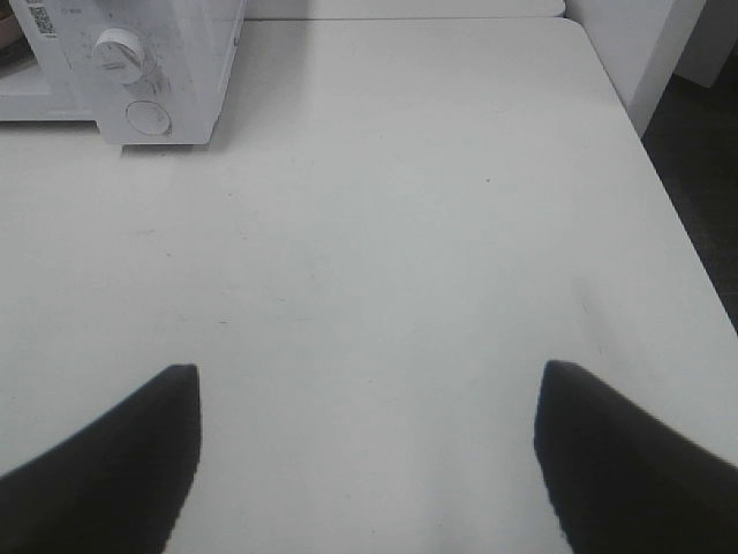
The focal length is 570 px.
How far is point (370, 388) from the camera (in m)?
0.380
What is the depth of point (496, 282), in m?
0.435
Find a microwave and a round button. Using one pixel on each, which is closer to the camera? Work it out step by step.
Microwave: pixel (140, 68), depth ≈ 43.7 cm
Round button: pixel (147, 115), depth ≈ 49.0 cm
Depths: 43.7 < 49.0
Closer: microwave
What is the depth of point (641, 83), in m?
0.556
